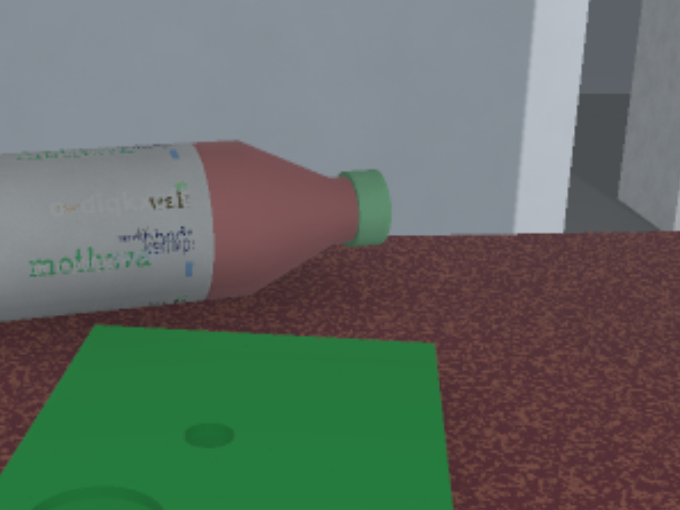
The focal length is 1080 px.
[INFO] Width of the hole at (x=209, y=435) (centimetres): 1.4
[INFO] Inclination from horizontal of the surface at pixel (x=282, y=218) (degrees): 76
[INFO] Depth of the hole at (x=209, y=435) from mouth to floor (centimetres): 0.5
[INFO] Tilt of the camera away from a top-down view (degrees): 70
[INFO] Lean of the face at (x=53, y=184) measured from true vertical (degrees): 53
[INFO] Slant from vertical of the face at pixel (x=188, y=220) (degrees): 20
